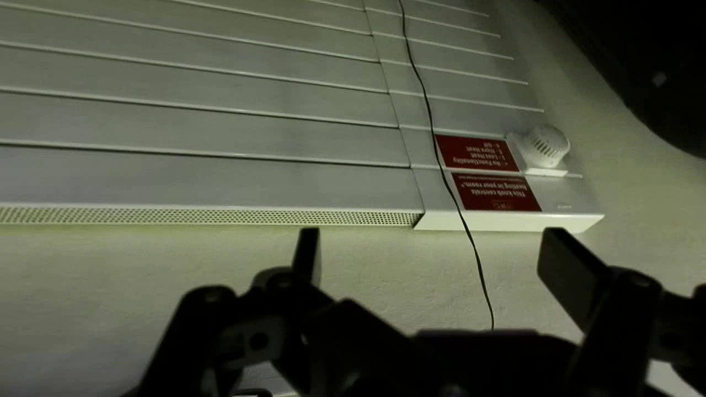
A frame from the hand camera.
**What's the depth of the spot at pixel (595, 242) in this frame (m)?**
0.505 metres

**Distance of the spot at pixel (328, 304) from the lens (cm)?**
10.2 centimetres

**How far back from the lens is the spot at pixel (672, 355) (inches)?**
4.5 inches

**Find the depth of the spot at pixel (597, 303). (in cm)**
12.4 centimetres

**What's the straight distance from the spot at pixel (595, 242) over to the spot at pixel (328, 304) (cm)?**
50.8 centimetres

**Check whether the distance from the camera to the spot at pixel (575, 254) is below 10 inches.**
yes

